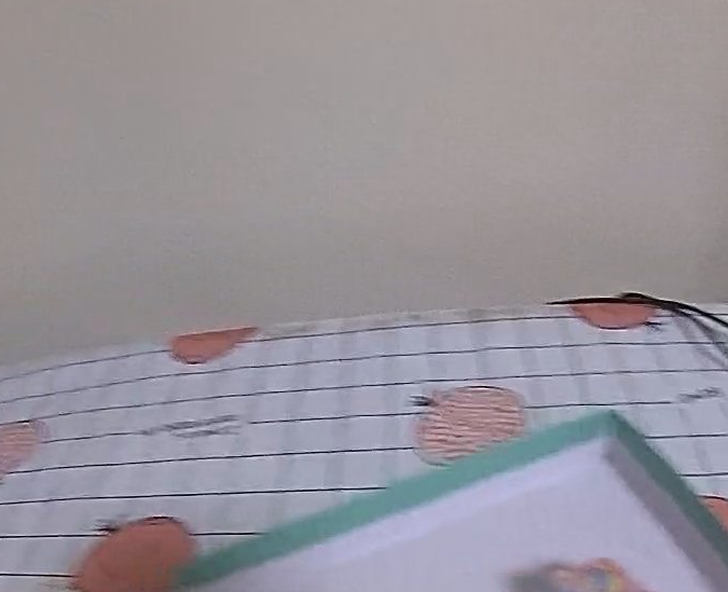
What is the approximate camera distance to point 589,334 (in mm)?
424

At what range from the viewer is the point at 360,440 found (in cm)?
36.5

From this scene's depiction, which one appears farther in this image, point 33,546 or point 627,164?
point 627,164

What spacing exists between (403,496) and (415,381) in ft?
0.392

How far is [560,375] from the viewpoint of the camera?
39.2cm

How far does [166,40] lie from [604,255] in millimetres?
355

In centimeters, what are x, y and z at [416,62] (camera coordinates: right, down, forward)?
(4.2, -16.7, 44.9)

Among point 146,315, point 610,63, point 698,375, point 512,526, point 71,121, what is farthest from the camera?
point 146,315

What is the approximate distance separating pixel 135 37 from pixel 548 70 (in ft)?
0.946

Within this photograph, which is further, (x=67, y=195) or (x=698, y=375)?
(x=67, y=195)

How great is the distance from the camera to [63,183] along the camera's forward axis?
0.504 m

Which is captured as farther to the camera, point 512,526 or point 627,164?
point 627,164

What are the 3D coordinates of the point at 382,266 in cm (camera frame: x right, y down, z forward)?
(1.5, -2.3, 51.9)

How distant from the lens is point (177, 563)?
302mm

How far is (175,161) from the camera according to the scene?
1.615ft

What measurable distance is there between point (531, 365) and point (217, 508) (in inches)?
8.19

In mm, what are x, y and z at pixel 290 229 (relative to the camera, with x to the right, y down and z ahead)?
(-54, -52, 510)

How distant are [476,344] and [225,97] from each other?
24.6 centimetres

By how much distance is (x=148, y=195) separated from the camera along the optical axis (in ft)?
1.656

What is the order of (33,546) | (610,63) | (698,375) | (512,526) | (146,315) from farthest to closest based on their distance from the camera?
(146,315), (610,63), (698,375), (33,546), (512,526)

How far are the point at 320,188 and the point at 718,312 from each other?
300mm

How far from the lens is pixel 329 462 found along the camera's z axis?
353 mm

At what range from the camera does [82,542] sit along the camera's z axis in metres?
0.323
